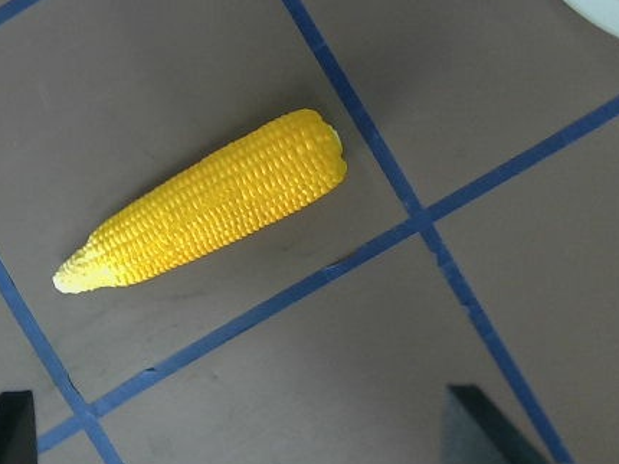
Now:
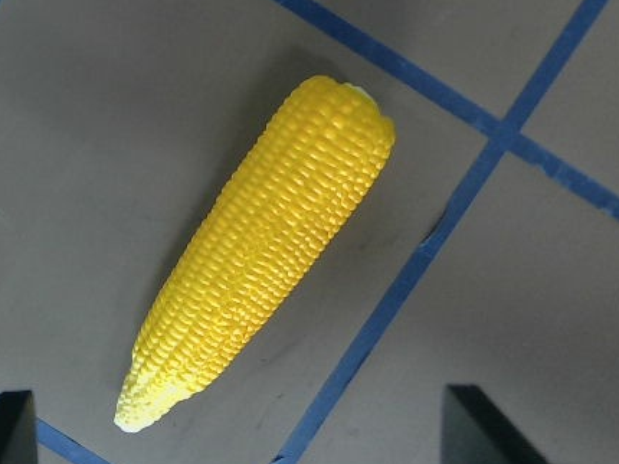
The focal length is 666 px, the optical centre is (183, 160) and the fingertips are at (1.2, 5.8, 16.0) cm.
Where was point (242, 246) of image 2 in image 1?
[204, 195]
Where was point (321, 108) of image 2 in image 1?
[303, 130]
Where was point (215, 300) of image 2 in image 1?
[167, 223]
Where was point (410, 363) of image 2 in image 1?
[277, 348]
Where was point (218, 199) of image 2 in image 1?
[202, 159]
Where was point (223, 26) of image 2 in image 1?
[265, 46]
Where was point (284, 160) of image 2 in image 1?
[261, 152]
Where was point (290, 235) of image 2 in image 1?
[239, 204]
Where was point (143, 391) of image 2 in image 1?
[85, 264]
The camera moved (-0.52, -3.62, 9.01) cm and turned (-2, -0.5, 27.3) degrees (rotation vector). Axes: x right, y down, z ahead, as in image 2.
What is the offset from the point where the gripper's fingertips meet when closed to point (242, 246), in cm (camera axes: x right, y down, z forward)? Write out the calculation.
Same point in image 1: (204, 195)
Lens distortion: small
With the camera's turn undone = (204, 195) rotated by (2, 0.5, -27.3) degrees = (218, 158)
Parallax in y = 158 - 246 = -88 px
Pixels from centre = 158 - 160 = -2 px
Depth = (focal length * move down - pixels from centre * move ahead) / parallax = (666 * (-3.62) - (-2) * 9.01) / (-88) = (-2410.92 - (-18.02)) / (-88) = -2392.9 / (-88) = 27.2 cm
Right of the camera = (x - centre x) * depth / focal length = (242 - 183) * 27.2 / 666 = 2.4 cm
Down from the camera = (y - centre y) * depth / focal length = (246 - 160) * 27.2 / 666 = 3.5 cm
From the fingertips = (right, down, depth) - fingertips = (2.4, 3.5, 27.2) - (1.2, 5.8, 16.0) = (1.2, -2.3, 11.2) cm
Would the fingertips close on that exact spot? no
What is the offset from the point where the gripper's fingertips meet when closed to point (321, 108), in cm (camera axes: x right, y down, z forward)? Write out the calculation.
Same point in image 1: (303, 130)
Lens distortion: small
With the camera's turn undone = (303, 130) rotated by (2, 0.5, -27.3) degrees = (277, 54)
Parallax in y = 54 - 108 = -54 px
Pixels from centre = 54 - 160 = -106 px
Depth = (focal length * move down - pixels from centre * move ahead) / parallax = (666 * (-3.62) - (-106) * 9.01) / (-54) = (-2410.92 - (-955.06)) / (-54) = -1455.86 / (-54) = 27.0 cm
Right of the camera = (x - centre x) * depth / focal length = (321 - 183) * 27.0 / 666 = 5.6 cm
Down from the camera = (y - centre y) * depth / focal length = (108 - 160) * 27.0 / 666 = -2.1 cm
From the fingertips = (right, down, depth) - fingertips = (5.6, -2.1, 27.0) - (1.2, 5.8, 16.0) = (4.4, -7.9, 11.0) cm
Would the fingertips close on that exact spot? no
